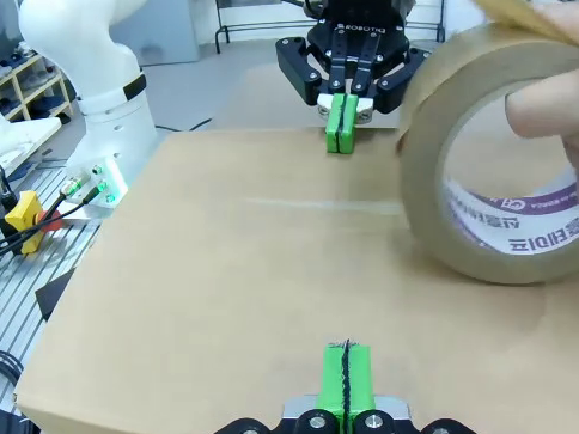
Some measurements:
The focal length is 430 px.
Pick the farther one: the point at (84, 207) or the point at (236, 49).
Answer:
the point at (236, 49)
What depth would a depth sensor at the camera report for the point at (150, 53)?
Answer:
approximately 354.2 cm
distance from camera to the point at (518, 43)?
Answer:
approximately 12.9 cm
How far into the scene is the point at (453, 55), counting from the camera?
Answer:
approximately 14.9 cm
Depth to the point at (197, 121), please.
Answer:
approximately 258.1 cm
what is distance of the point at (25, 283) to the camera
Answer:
approximately 59.2 cm
